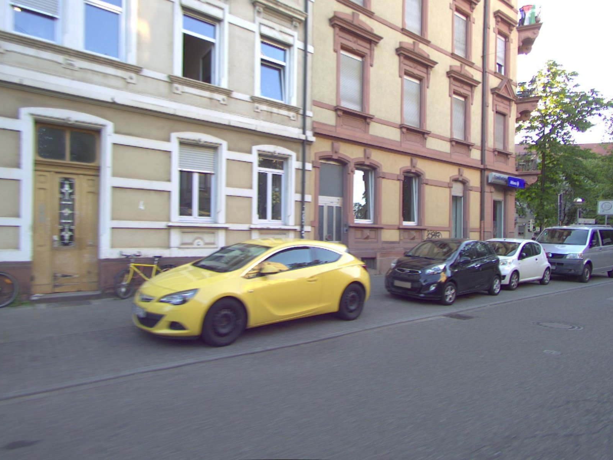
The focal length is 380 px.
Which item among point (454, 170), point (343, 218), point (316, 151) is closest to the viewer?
point (316, 151)

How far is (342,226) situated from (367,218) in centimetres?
136

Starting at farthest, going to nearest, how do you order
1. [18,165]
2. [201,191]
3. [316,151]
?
[316,151], [201,191], [18,165]

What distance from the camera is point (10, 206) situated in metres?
7.38

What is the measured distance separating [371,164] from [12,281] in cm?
1130

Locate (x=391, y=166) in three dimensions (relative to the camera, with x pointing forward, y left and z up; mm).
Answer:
(14647, -3248, 2342)

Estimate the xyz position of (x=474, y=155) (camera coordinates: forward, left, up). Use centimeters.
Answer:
(1825, -793, 338)

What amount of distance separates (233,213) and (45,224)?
4.44m

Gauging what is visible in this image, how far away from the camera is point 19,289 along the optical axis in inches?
289

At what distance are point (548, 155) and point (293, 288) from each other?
23.9 meters

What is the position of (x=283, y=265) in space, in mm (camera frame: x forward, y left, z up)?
(6111, 374, -554)

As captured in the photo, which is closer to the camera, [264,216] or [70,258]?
[70,258]

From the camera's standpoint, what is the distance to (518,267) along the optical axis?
11813mm

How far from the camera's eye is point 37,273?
7.85 m

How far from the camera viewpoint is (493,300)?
915cm

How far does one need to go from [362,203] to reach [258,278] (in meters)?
10.6

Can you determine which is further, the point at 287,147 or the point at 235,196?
the point at 287,147

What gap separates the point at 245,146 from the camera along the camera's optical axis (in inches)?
421

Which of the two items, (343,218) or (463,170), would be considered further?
(463,170)

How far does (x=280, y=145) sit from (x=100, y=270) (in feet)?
19.6

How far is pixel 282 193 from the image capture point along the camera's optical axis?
11751mm

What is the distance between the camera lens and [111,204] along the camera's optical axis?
8.52 metres

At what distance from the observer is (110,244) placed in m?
8.50
